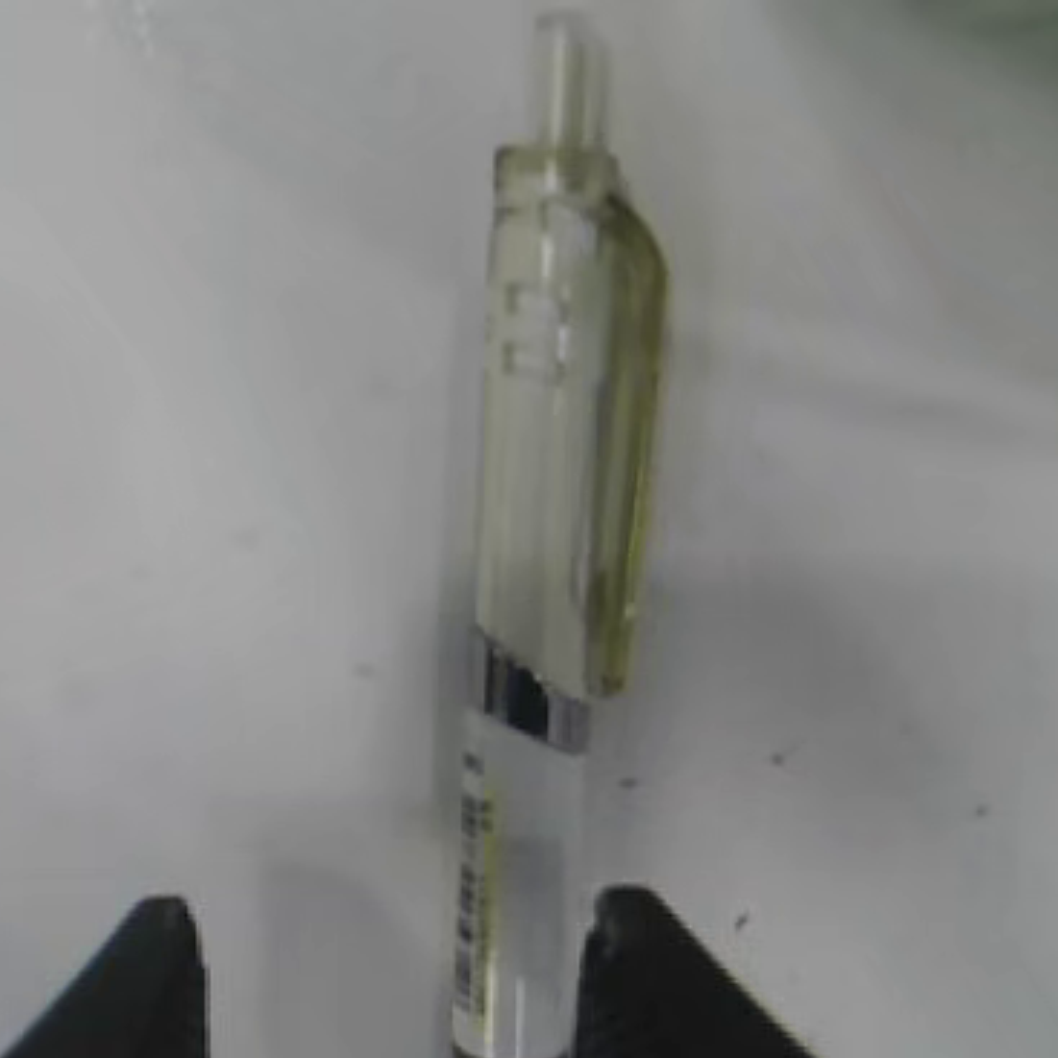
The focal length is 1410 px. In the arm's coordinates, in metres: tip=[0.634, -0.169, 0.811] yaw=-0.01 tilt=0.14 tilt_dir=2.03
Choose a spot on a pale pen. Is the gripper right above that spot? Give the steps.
Pale pen: at (540, 667)
Where the gripper would land: (392, 827)
Offset right in the image ~ 0.014 m
Offset up in the image ~ 0.019 m
Image right, in the arm's axes = (cos(yaw), sin(yaw)) = (cos(-0.01), sin(-0.01)) = (1.000, -0.010)
Image up, in the arm's axes = (-sin(yaw), cos(yaw)) = (0.010, 1.000)
Move = offset right * image right + offset up * image up = 0.014 * (1.000, -0.010) + 0.019 * (0.010, 1.000) = (0.014, 0.019) m
Target = tip + move = (0.634, -0.169) + (0.014, 0.019) = (0.648, -0.150) m
Distance to move = sqrt(0.014**2 + 0.019**2) = 0.024 m
Lined up (within 0.02 m)? 0.024 >= 0.02, so no
